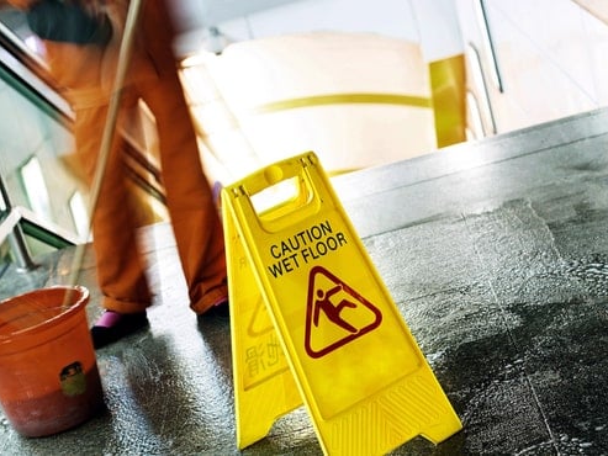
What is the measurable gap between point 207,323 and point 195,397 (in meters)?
0.57

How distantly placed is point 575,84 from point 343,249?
4987 millimetres

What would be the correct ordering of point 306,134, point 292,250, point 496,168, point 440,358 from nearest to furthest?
point 292,250
point 440,358
point 496,168
point 306,134

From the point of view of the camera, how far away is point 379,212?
4.27m

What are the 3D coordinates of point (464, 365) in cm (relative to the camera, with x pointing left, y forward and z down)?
(-42, 273, 36)

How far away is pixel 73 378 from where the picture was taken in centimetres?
293

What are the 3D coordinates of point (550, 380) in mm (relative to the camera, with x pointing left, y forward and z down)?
(-596, 2525, 368)

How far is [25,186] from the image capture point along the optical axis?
5428 millimetres

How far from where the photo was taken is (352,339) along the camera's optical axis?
7.74 ft

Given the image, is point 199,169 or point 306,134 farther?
point 306,134

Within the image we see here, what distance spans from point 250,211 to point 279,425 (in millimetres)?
640

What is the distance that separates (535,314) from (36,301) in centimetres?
148

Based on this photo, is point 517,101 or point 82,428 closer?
point 82,428

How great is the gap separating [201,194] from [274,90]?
14.7m

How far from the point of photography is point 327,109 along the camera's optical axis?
16.3 metres

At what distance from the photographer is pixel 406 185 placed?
4.51 meters

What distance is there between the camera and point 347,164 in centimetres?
1683

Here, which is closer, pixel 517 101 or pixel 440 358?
pixel 440 358

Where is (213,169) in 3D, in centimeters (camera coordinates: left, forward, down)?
(141, 1630, -92)

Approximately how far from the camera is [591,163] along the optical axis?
161 inches

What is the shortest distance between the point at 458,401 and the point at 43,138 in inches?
150

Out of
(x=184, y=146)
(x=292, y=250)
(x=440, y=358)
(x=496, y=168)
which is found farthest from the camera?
(x=496, y=168)

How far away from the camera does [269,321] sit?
2.61 meters
